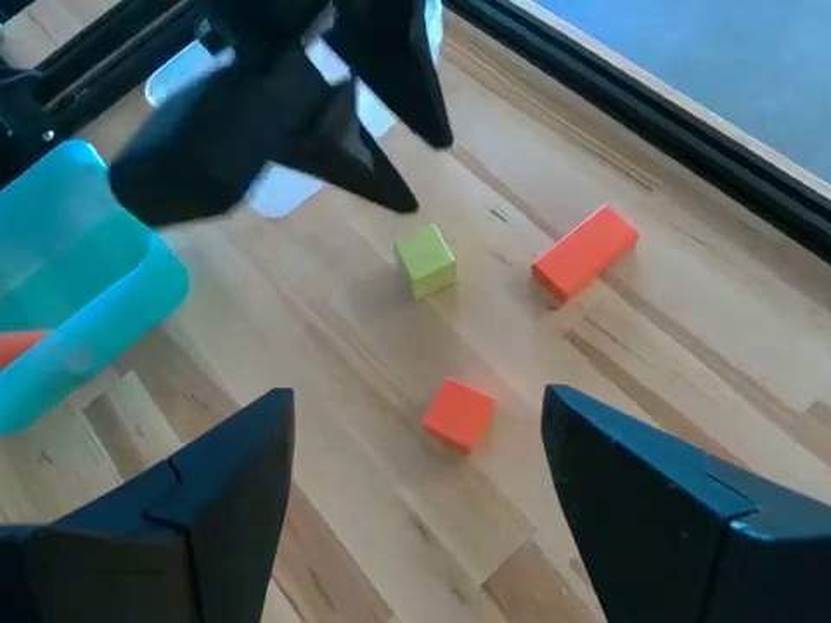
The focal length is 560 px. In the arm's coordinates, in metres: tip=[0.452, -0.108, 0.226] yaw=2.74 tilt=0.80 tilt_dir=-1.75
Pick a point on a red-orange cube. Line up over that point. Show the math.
Red-orange cube: pixel (461, 407)
Spot straight below the gripper: (479, 506)
Offset right in the image ≈ -0.005 m
Offset up in the image ≈ 0.049 m
Image right, in the arm's axes = (cos(yaw), sin(yaw)) = (cos(2.74), sin(2.74)) = (-0.920, 0.391)
Image up, in the arm's axes = (-sin(yaw), cos(yaw)) = (-0.391, -0.920)
Move = offset right × image right + offset up × image up = -0.005 × (-0.920, 0.391) + 0.049 × (-0.391, -0.920) = (-0.015, -0.047) m
Target = tip + move = (0.452, -0.108) + (-0.015, -0.047) = (0.437, -0.155) m
Distance to move = √((-0.015)² + (-0.047)²) = 0.049 m
Lined up before the move (within 0.02 m)? 0.049 ≥ 0.02, so no
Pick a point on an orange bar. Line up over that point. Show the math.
Orange bar: pixel (596, 243)
Spot straight below the gripper: (479, 506)
Offset right in the image ≈ 0.083 m
Offset up in the image ≈ 0.149 m
Image right, in the arm's axes = (cos(yaw), sin(yaw)) = (cos(2.74), sin(2.74)) = (-0.920, 0.391)
Image up, in the arm's axes = (-sin(yaw), cos(yaw)) = (-0.391, -0.920)
Move = offset right × image right + offset up × image up = 0.083 × (-0.920, 0.391) + 0.149 × (-0.391, -0.920) = (-0.135, -0.105) m
Target = tip + move = (0.452, -0.108) + (-0.135, -0.105) = (0.317, -0.213) m
Distance to move = √((-0.135)² + (-0.105)²) = 0.171 m
Lined up before the move (within 0.02 m)? 0.171 ≥ 0.02, so no
